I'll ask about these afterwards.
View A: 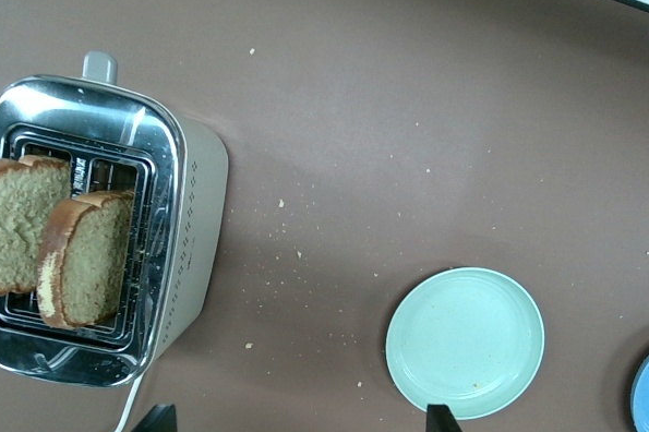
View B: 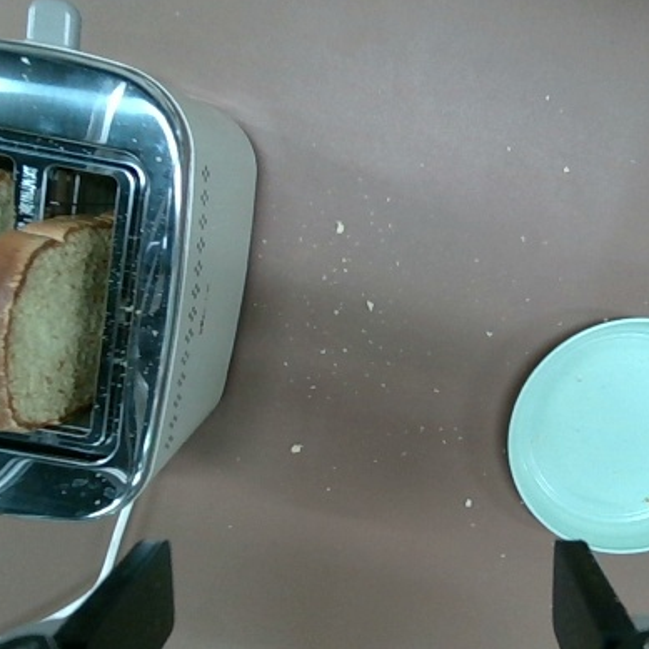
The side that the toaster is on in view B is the left.
